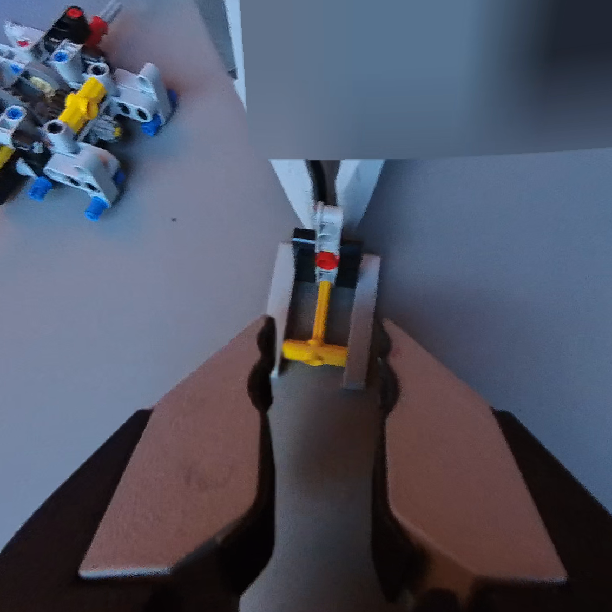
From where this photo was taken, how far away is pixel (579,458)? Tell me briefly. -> The estimated depth of pixel (579,458) from the camera is 0.15 m.
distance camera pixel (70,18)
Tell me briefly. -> Measured from the camera, pixel (70,18) is 0.20 m away.
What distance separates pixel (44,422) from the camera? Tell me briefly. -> Along the camera's viewing axis, pixel (44,422) is 0.16 m out.
